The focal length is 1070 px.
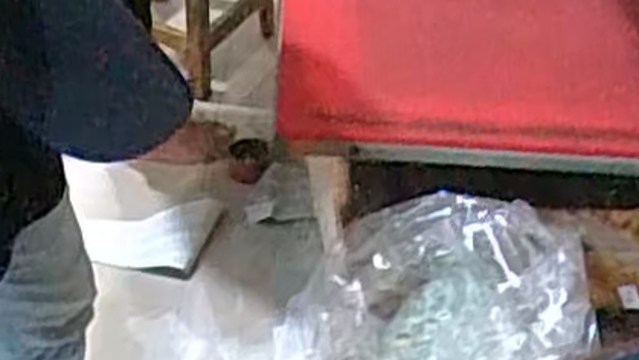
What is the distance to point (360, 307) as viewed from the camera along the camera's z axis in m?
0.734

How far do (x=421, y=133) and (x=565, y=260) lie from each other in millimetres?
139

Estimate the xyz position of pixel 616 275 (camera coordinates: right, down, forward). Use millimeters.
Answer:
(228, 73, 809)

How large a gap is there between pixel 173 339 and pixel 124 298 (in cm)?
11.0

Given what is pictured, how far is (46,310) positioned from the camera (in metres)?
1.119

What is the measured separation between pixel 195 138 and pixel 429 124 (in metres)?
1.246

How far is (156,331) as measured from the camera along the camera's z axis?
1690 millimetres

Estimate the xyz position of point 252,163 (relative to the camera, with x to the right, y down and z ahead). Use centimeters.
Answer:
(-11.9, -2.8, 192.0)

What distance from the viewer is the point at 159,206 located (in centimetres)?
186.9

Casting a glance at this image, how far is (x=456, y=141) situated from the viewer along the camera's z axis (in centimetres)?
75.5

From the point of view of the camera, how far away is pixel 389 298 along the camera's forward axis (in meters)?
0.753

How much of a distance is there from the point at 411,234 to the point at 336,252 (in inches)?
2.16

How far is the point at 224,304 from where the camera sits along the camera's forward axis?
173.6 centimetres

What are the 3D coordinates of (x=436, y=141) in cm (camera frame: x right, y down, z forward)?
(8.3, -2.7, 75.7)

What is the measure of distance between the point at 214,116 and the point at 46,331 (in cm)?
93.5

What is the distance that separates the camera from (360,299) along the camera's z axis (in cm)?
73.0

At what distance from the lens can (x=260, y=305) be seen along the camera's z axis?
68.68 inches
